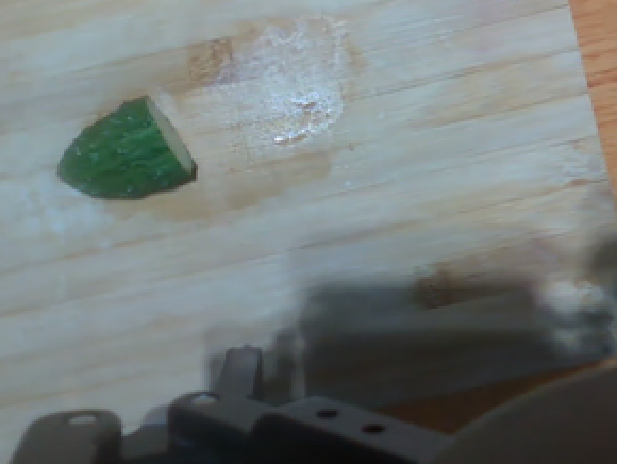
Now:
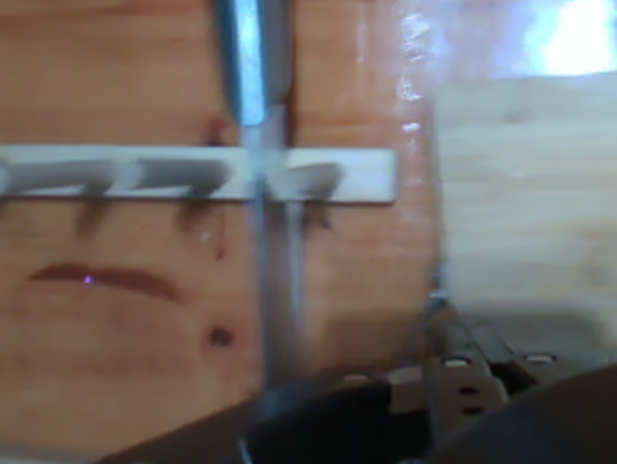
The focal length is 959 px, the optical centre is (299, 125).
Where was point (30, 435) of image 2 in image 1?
out of view
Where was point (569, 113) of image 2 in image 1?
out of view
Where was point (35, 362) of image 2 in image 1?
out of view
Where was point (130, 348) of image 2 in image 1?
out of view
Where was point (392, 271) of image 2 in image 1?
out of view
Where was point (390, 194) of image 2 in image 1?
out of view
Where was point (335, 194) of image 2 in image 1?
out of view
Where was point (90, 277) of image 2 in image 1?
out of view
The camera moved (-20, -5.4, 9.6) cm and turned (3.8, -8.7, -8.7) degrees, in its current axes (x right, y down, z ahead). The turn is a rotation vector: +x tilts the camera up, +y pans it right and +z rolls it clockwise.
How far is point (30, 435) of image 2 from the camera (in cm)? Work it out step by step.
Same point in image 1: out of view, so can't triangulate
Depth ≈ 38.1 cm
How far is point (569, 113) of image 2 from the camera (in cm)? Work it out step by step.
Same point in image 1: out of view, so can't triangulate
Depth ≈ 33.6 cm
